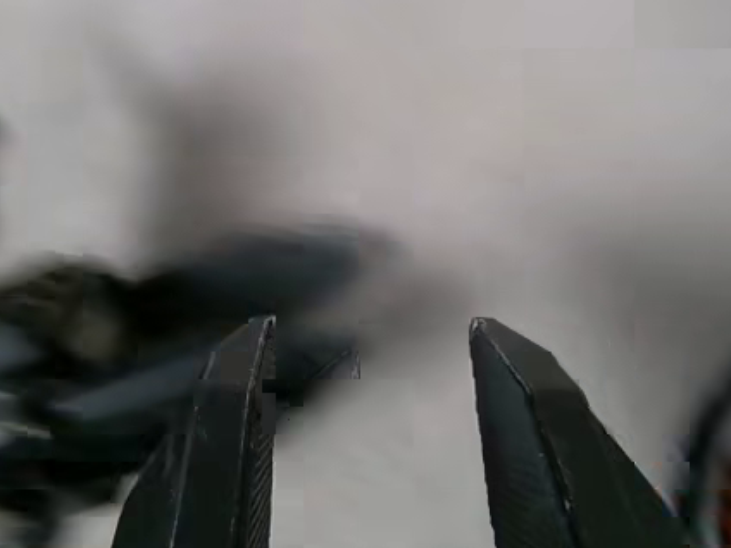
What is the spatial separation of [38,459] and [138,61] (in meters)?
0.136

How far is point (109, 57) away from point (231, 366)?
183 mm

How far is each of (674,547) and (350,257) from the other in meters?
0.129

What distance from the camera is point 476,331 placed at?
9.8cm

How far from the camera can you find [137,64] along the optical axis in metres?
0.223

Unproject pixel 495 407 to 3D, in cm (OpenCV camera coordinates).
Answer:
(1.6, 1.7, 8.7)

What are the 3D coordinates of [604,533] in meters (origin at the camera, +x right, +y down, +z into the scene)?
(0.021, 0.024, 0.065)

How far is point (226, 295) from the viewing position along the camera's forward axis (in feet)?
0.590

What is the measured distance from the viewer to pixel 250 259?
184 mm

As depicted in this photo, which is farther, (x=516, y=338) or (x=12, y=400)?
(x=12, y=400)

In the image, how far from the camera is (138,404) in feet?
0.498

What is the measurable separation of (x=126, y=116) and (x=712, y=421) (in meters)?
0.189

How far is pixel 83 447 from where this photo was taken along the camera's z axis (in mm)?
151

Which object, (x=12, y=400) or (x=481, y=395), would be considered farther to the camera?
(x=12, y=400)

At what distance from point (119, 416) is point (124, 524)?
92 millimetres

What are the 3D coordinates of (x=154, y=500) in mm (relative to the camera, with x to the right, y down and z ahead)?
(-21, 22, 65)

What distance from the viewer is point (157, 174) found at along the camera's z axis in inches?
8.51

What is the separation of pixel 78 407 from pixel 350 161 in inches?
3.79

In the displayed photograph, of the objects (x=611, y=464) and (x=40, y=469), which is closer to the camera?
(x=611, y=464)

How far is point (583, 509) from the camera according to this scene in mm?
67

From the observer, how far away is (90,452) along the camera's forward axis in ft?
0.497
